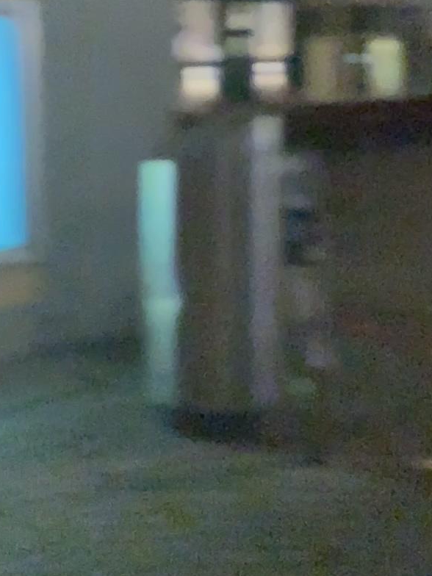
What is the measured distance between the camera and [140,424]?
4.84m

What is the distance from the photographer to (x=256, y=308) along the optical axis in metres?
4.77

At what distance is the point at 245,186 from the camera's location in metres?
4.62

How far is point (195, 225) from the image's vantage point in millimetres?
4590

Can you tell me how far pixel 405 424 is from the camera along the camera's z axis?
4.84 meters

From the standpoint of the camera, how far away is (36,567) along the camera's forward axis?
11.8 ft

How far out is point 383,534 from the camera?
12.7ft

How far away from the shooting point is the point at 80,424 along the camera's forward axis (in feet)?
15.8
